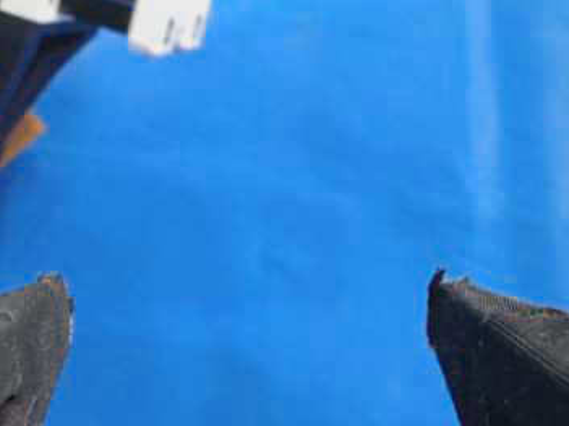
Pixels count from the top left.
**Not the pixel distance, the real one: how far is the point at column 553, row 18 from the point at column 219, row 60? Tell me briefly.**
I'd say 0.141 m.

**Not the pixel distance, the real one: how far is the point at column 47, row 94 from the point at column 140, row 240? Tell me briefly.**
I'd say 0.076 m.

**Not the pixel distance, the real one: how far is the point at column 333, row 80 from the point at column 339, row 235? Tell me briefly.**
I'd say 0.073 m.

**Give me the range from the camera to the point at column 553, row 18. Tell me briefly.**
0.435 m or so.

